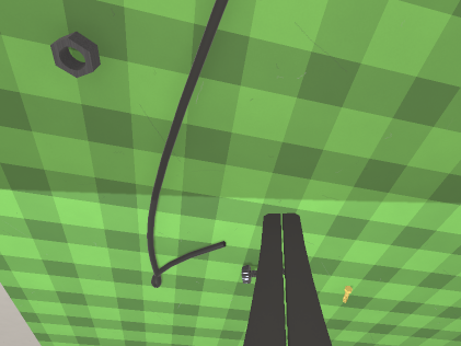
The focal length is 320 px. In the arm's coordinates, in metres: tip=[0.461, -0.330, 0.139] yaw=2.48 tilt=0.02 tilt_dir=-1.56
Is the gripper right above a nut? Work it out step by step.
Nut: at (69, 60)
Going straight down, the gripper lands at: (278, 129)
Gap right in the image ≈ -0.095 m
Gap up in the image ≈ 0.042 m
Image right, in the arm's axes = (cos(yaw), sin(yaw)) = (cos(2.48), sin(2.48)) = (-0.789, 0.614)
Image up, in the arm's axes = (-sin(yaw), cos(yaw)) = (-0.614, -0.789)
Move = gap right * image right + gap up * image up = -0.095 * (-0.789, 0.614) + 0.042 * (-0.614, -0.789) = (0.049, -0.091) m
Target = tip + move = (0.461, -0.330) + (0.049, -0.091) = (0.510, -0.421) m
Distance to move = sqrt(0.049^2 + (-0.091)^2) = 0.103 m
Lined up (within 0.02 m)? 0.103 >= 0.02, so no
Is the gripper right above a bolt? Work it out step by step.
Bolt: at (249, 274)
Going straight down, the gripper lands at: (278, 129)
Gap right in the image ≈ -0.024 m
Gap up in the image ≈ -0.137 m
Image right, in the arm's axes = (cos(yaw), sin(yaw)) = (cos(2.48), sin(2.48)) = (-0.789, 0.614)
Image up, in the arm's axes = (-sin(yaw), cos(yaw)) = (-0.614, -0.789)
Move = gap right * image right + gap up * image up = -0.024 * (-0.789, 0.614) + (-0.137) * (-0.614, -0.789) = (0.103, 0.093) m
Target = tip + move = (0.461, -0.330) + (0.103, 0.093) = (0.564, -0.237) m
Distance to move = sqrt(0.103^2 + 0.093^2) = 0.139 m
Lined up (within 0.02 m)? 0.139 >= 0.02, so no
